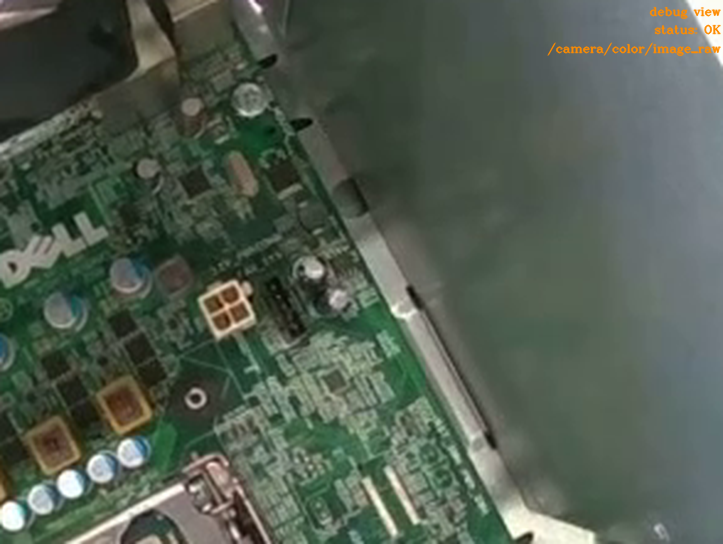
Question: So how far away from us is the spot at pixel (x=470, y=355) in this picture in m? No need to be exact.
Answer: About 0.22 m

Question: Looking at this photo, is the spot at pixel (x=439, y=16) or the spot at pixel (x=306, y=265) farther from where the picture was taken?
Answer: The spot at pixel (x=306, y=265)

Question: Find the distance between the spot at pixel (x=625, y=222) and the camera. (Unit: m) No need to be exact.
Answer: About 0.13 m

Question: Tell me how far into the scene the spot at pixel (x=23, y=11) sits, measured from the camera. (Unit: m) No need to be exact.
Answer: About 0.15 m

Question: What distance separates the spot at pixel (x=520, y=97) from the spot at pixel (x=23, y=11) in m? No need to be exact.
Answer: About 0.08 m

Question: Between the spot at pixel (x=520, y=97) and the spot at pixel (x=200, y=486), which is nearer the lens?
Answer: The spot at pixel (x=520, y=97)

